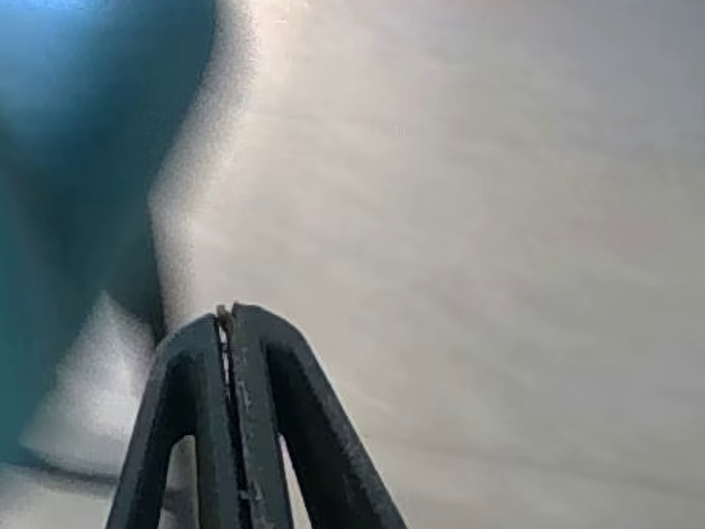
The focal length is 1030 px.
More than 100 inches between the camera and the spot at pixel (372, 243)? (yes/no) no
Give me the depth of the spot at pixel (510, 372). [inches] The spot at pixel (510, 372) is at a depth of 47.0 inches.
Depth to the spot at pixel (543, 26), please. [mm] The camera is separated from the spot at pixel (543, 26) by 1783 millimeters.
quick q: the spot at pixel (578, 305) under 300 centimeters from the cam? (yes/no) yes
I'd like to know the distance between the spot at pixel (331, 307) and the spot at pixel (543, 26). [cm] The 3D distance between the spot at pixel (331, 307) and the spot at pixel (543, 26) comes to 75.9 centimeters.
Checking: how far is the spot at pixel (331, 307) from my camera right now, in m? Seen from the camera, the spot at pixel (331, 307) lies at a depth of 1.249 meters.
